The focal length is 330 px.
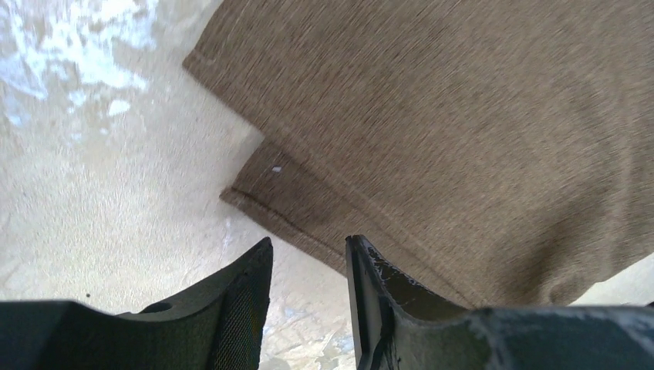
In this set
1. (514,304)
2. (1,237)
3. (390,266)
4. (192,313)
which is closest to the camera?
(192,313)

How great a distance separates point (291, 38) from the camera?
125mm

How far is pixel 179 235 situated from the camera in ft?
0.504

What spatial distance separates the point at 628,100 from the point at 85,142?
0.827 ft

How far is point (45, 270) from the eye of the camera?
147mm

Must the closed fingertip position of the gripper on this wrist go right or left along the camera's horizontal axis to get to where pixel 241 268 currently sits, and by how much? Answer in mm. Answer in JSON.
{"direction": "left", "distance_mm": 20}

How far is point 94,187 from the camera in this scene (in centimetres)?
13.5

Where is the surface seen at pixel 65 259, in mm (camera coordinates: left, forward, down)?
(119, 147, 32)

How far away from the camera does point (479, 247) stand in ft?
0.649

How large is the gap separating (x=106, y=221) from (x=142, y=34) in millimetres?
81

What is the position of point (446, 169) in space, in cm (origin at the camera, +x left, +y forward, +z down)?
(-5.7, 16.4, -0.9)

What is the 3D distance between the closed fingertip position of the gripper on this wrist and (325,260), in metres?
0.034

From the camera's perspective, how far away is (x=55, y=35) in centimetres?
10.9

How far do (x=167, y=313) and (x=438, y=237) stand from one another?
0.152m

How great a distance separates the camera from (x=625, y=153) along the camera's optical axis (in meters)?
0.181

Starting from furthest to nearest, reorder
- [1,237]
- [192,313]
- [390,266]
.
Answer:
[1,237]
[390,266]
[192,313]

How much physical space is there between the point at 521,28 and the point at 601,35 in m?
0.043

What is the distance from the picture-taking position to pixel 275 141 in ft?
0.463

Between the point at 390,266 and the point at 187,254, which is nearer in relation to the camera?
the point at 390,266

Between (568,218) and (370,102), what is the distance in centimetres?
14.2

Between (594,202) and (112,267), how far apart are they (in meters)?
0.258

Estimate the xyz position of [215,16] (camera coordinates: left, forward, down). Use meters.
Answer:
(0.041, 0.116, -0.061)

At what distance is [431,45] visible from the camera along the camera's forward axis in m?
0.135

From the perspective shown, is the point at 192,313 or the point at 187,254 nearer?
the point at 192,313

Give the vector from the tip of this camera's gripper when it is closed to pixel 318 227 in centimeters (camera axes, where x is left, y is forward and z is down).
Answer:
(-0.1, 1.8, -0.6)

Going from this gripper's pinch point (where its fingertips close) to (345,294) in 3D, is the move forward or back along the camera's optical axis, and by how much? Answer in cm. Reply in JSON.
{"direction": "forward", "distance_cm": 4.9}
